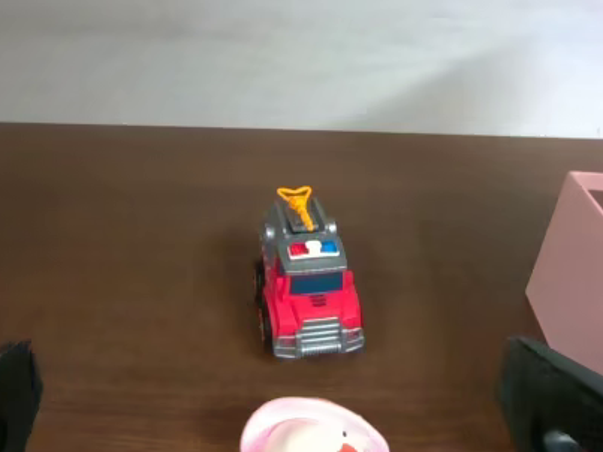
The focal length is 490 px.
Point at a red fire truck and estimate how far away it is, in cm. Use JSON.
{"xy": [305, 294], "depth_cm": 29.8}
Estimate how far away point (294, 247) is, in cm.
30.3
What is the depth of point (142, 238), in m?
0.416
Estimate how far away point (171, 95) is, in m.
0.614
